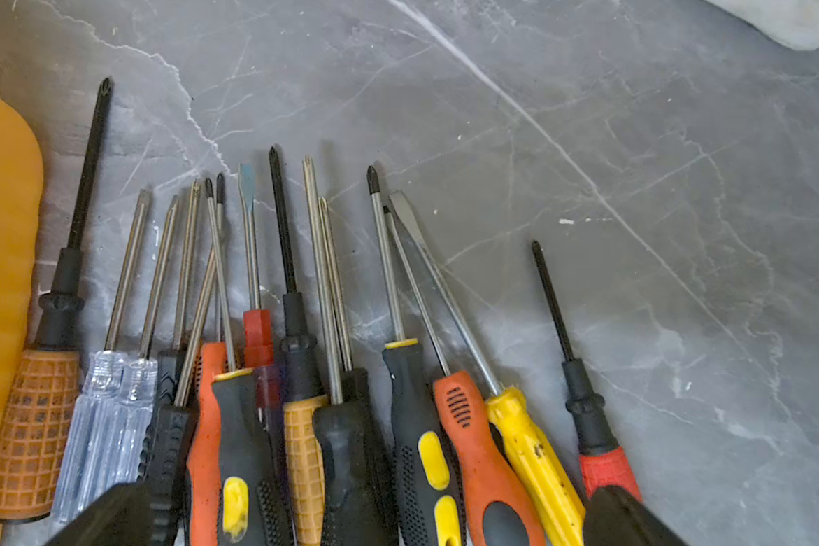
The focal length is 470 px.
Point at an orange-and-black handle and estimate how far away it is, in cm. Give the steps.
Location: (503, 520)
Endpoints: (466, 507), (520, 483)
Apparent size = √((520 − 466)² + (507 − 483)²) = 59 px
Actual size ≈ 2.2 cm
Distance = focal length × actual size / apparent size = 470 × 2.2 / 59 = 17.5 cm
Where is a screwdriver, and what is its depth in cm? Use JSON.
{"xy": [37, 415], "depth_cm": 19.5}
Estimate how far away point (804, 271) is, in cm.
20.1
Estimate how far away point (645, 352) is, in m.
0.201
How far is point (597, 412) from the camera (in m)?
0.190
